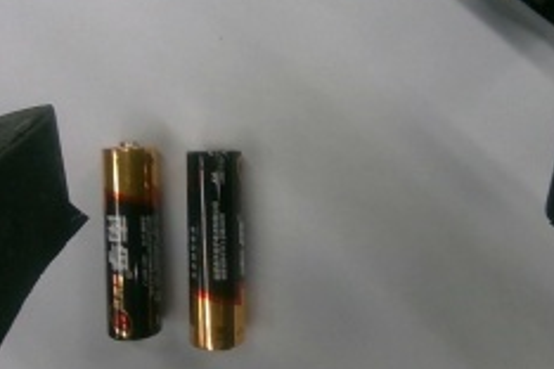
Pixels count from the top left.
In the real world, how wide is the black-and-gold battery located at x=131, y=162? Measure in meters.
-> 0.014 meters.
